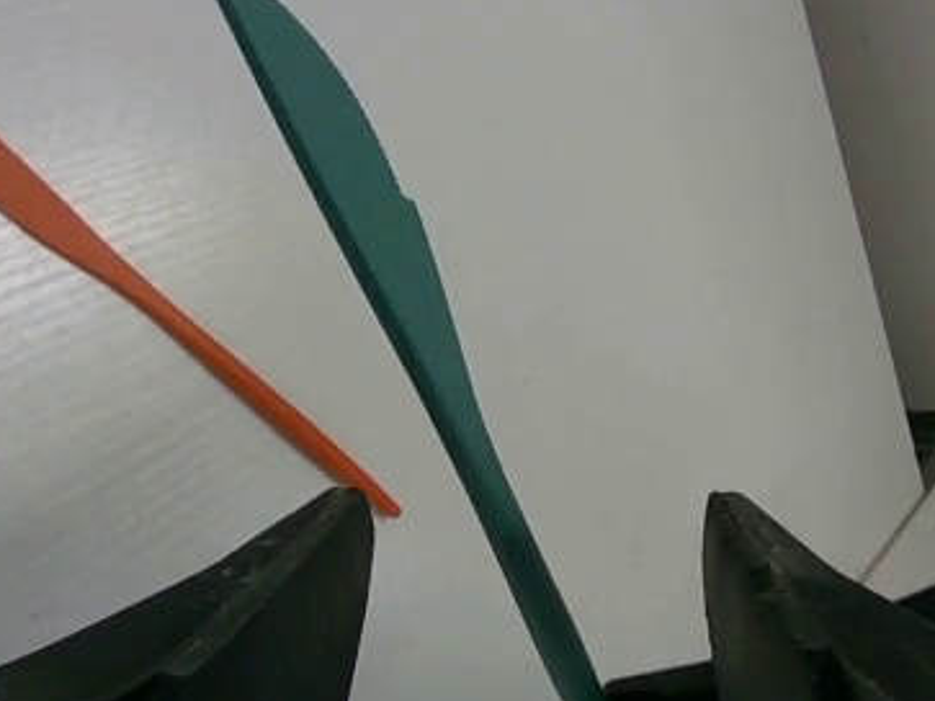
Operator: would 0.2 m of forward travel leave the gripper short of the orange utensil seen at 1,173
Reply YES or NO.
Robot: NO
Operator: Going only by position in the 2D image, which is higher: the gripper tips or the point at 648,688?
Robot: the gripper tips
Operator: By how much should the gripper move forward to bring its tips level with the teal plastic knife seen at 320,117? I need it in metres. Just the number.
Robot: 0.005
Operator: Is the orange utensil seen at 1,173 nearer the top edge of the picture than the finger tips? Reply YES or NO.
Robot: YES
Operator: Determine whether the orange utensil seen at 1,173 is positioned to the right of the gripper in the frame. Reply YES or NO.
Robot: NO
